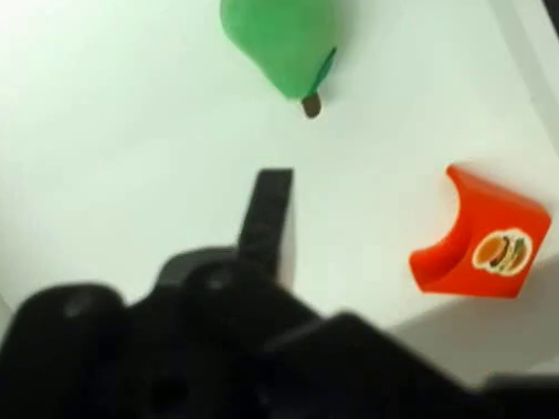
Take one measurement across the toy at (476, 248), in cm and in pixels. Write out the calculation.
Physical span ≈ 7.7 cm
Edges: (457, 295), (503, 186)
Span in pixels = √((503 - 457)² + (295 - 186)²) = 118 px
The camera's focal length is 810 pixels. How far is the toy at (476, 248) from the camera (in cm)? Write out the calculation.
Distance from the camera = focal length · physical span / span in pixels = 810 · 7.7 / 118 = 52.9 cm
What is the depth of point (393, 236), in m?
0.538
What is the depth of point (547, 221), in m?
0.517
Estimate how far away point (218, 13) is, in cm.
48.3
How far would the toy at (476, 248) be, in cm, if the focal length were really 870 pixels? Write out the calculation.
Distance from the camera = focal length · physical span / span in pixels = 870 · 7.7 / 118 = 56.8 cm
